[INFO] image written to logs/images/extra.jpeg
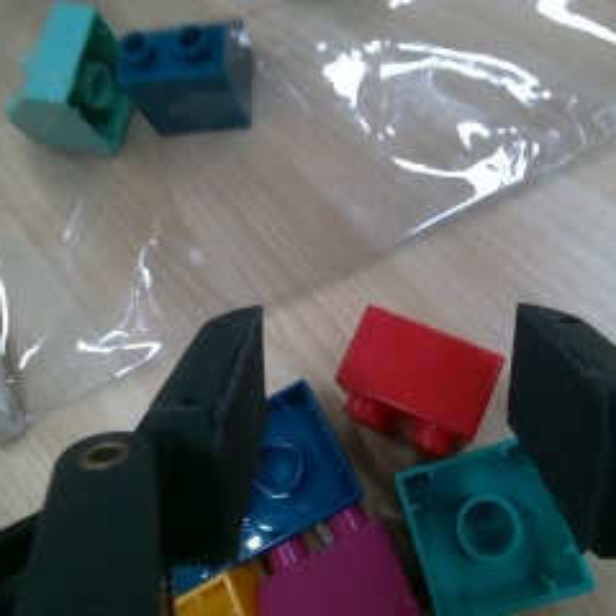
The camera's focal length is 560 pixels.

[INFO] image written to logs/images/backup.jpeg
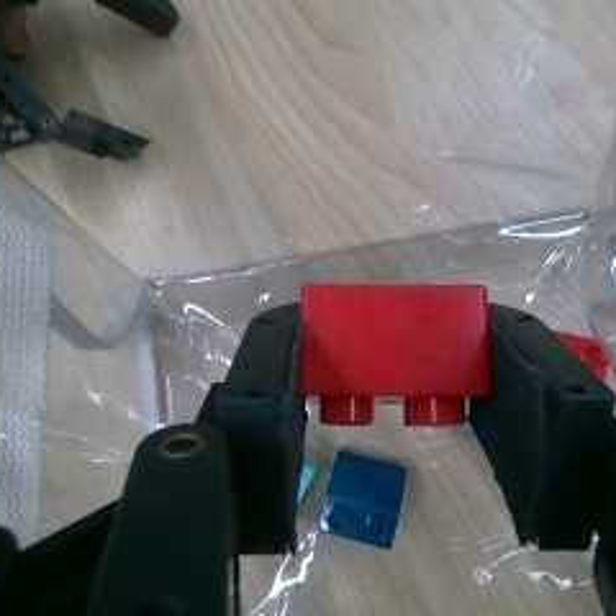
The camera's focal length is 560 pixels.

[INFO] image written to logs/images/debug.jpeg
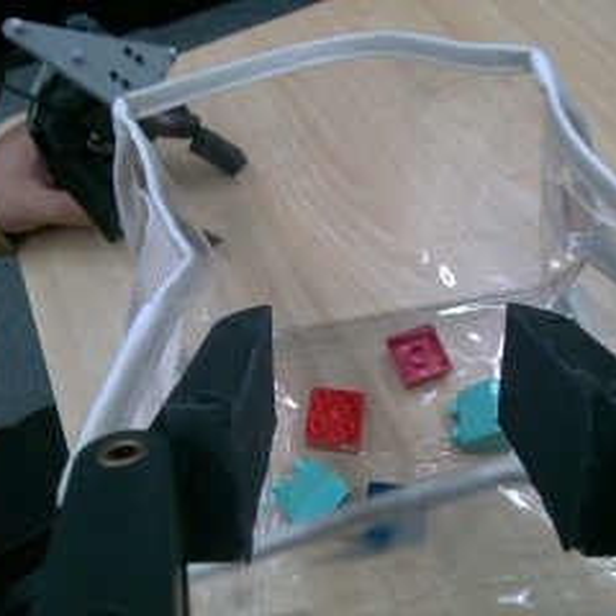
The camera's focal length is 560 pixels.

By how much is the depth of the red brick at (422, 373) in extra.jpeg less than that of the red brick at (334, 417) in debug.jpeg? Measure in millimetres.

198 millimetres

